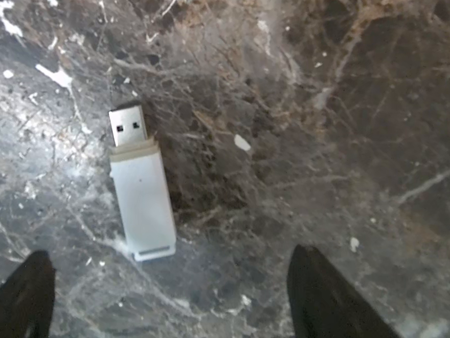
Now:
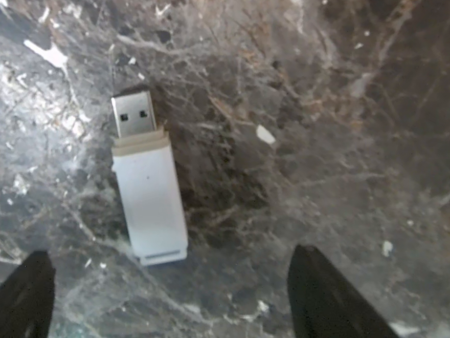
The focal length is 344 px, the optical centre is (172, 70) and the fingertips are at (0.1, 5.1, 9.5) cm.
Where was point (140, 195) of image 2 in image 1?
[133, 198]
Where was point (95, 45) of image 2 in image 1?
[95, 68]
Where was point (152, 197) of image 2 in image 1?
[144, 200]
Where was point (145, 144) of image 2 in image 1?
[137, 151]
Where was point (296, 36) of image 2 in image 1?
[265, 57]
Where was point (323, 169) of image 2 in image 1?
[293, 172]
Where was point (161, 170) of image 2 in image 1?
[152, 174]
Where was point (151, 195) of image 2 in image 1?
[143, 198]
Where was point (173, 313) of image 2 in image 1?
[165, 307]
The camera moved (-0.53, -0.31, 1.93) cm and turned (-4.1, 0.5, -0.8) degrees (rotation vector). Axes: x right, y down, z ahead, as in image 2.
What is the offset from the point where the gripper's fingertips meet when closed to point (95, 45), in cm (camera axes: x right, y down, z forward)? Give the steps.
In image 1: (95, 68)
Lens distortion: small
Corrected for the turn = (95, 68) rotated by (4.1, -0.5, 0.8) degrees = (92, 42)
Parallax in x = 92 - 95 = -3 px, too small to triangulate
Depth by eye ≈ 10.8 cm
Right of the camera = (x - centre x) · depth / focal length = (95 - 172) · 10.8 / 344 = -2.4 cm
Down from the camera = (y - centre y) · depth / focal length = (45 - 70) · 10.8 / 344 = -0.8 cm
Offset = (right, down, depth) - fingertips = (-2.4, -0.8, 10.8) - (0.1, 5.1, 9.5) = (-2.5, -5.9, 1.3) cm
Between the fingers? no
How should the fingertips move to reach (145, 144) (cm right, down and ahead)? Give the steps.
In image 1: (137, 151)
Lens distortion: small
Corrected for the turn = (137, 151) rotated by (4.1, -0.5, 0.8) degrees = (134, 125)
Parallax in y = 125 - 144 = -19 px
Pixels from centre = 125 - 70 = 55 px
Depth = (focal length · move down - pixels from centre · move ahead) / parallax = (344 · (-0.31) - 55 · 1.93) / (-19) = (-106.64 - 106.15) / (-19) = -212.79 / (-19) = 11.2 cm
Right of the camera ≈ -0.9 cm
Down from the camera ≈ 2.2 cm
Offset = (right, down, depth) - fingertips = (-0.9, 2.2, 11.2) - (0.1, 5.1, 9.5) = (-1.0, -2.9, 1.7) cm
Between the fingers? no
